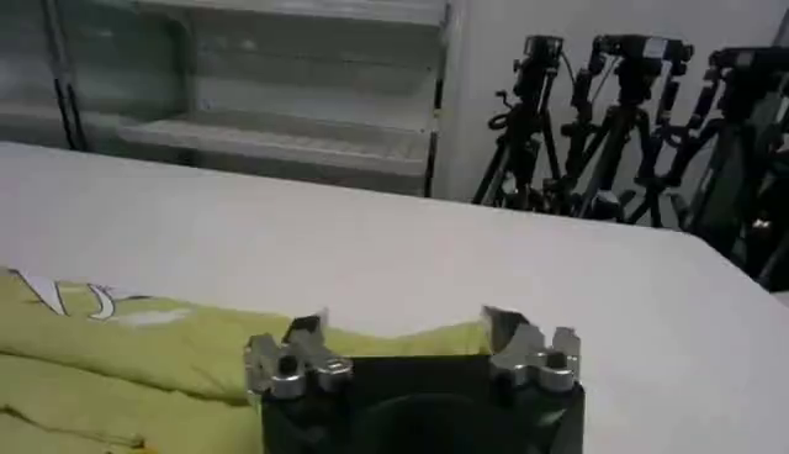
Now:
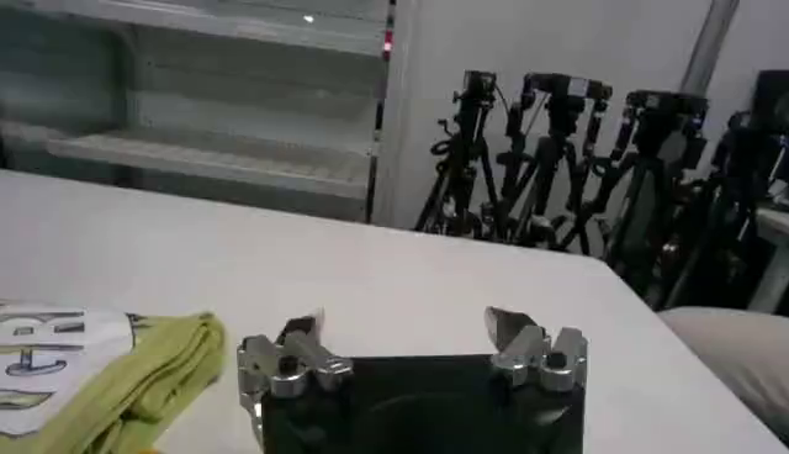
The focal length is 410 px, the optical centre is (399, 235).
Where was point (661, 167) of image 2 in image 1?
[752, 133]
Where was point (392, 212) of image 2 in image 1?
[447, 189]
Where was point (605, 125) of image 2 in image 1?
[683, 90]
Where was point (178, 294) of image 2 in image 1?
[254, 269]
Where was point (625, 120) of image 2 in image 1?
[707, 83]
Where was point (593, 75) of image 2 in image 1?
[668, 35]
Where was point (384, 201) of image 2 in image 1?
[442, 179]
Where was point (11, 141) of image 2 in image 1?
[88, 129]
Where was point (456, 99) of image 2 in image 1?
[517, 68]
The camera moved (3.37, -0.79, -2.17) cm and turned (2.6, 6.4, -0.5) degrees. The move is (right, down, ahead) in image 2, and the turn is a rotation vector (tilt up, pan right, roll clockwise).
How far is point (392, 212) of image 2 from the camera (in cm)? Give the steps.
Match in image 1: (447, 189)
Lens distortion: small
Without the rotation = (447, 189) rotated by (-2.6, -6.4, 0.5) degrees = (401, 208)
Disparity in x = 401 - 392 = 9 px, too small to triangulate
Depth by eye ≈ 156.6 cm
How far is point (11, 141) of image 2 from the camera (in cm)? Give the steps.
Match in image 1: (88, 129)
Lens distortion: small
Without the rotation = (88, 129) rotated by (-2.6, -6.4, 0.5) degrees = (14, 136)
Disparity in y = 136 - 141 = -5 px, too small to triangulate
Depth by eye ≈ 103.6 cm
